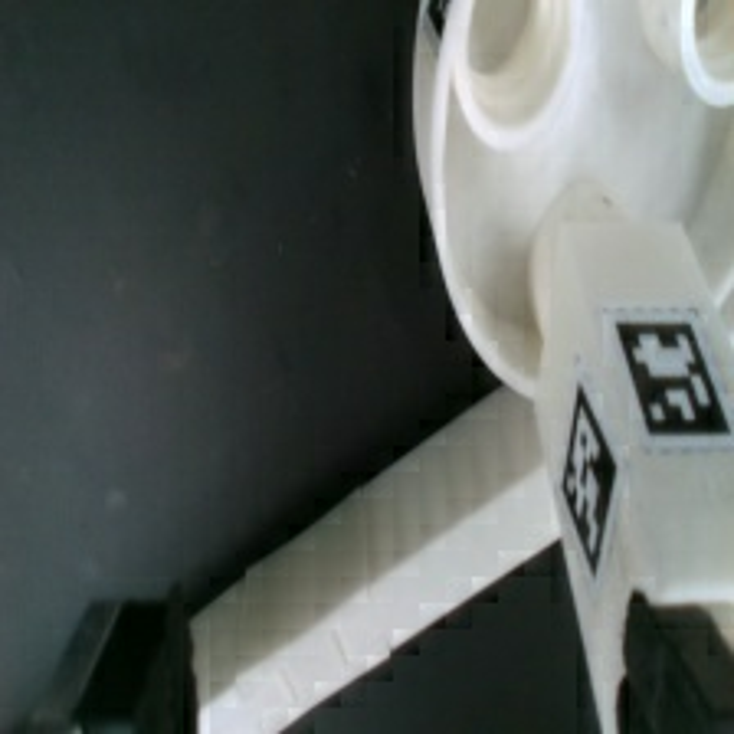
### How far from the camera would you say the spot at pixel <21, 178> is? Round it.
15 cm.

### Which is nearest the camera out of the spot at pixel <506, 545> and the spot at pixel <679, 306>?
The spot at pixel <679, 306>.

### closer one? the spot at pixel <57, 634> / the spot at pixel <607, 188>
The spot at pixel <607, 188>.

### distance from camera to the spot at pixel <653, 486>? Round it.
11 cm.

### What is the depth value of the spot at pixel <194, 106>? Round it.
15 cm.

